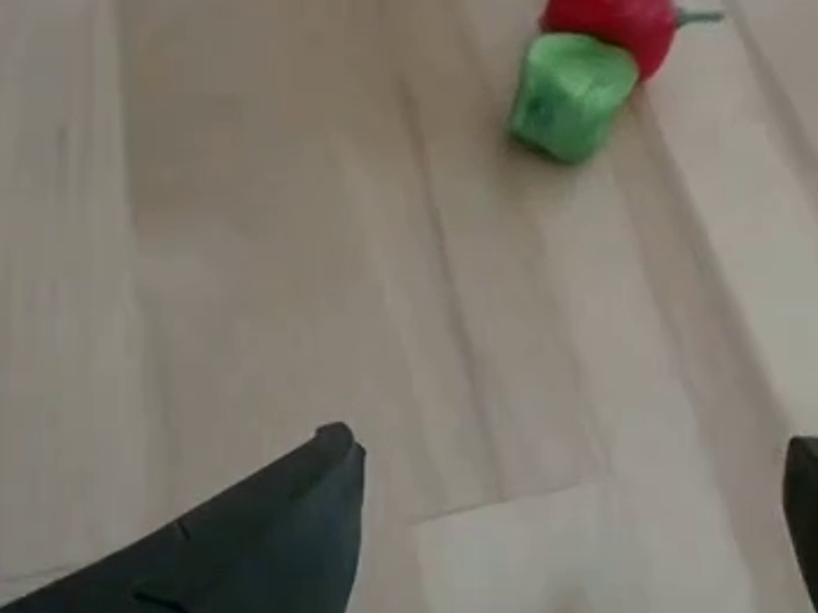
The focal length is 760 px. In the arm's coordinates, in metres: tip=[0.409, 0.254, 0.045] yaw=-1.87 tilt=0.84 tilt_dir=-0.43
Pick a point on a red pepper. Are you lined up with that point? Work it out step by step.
Red pepper: at (611, 3)
Where the gripper would land, going straight down: (529, 536)
Offset right in the image ≈ 0.020 m
Offset up in the image ≈ 0.137 m
Image right, in the arm's axes = (cos(yaw), sin(yaw)) = (cos(-1.87), sin(-1.87)) = (-0.295, -0.956)
Image up, in the arm's axes = (-sin(yaw), cos(yaw)) = (0.956, -0.295)
Move = offset right · image right + offset up · image up = 0.020 · (-0.295, -0.956) + 0.137 · (0.956, -0.295) = (0.125, -0.060) m
Target = tip + move = (0.409, 0.254) + (0.125, -0.060) = (0.534, 0.194) m
Length of the move = √(0.125² + (-0.060)²) = 0.139 m
Lined up (within 0.02 m)? 0.139 ≥ 0.02, so no
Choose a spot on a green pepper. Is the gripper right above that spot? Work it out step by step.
Green pepper: at (581, 73)
Where the gripper would land, going straight down: (529, 536)
Offset right in the image ≈ 0.010 m
Offset up in the image ≈ 0.110 m
Image right, in the arm's axes = (cos(yaw), sin(yaw)) = (cos(-1.87), sin(-1.87)) = (-0.295, -0.956)
Image up, in the arm's axes = (-sin(yaw), cos(yaw)) = (0.956, -0.295)
Move = offset right · image right + offset up · image up = 0.010 · (-0.295, -0.956) + 0.110 · (0.956, -0.295) = (0.102, -0.042) m
Target = tip + move = (0.409, 0.254) + (0.102, -0.042) = (0.511, 0.212) m
Length of the move = √(0.102² + (-0.042)²) = 0.110 m
Lined up (within 0.02 m)? 0.110 ≥ 0.02, so no
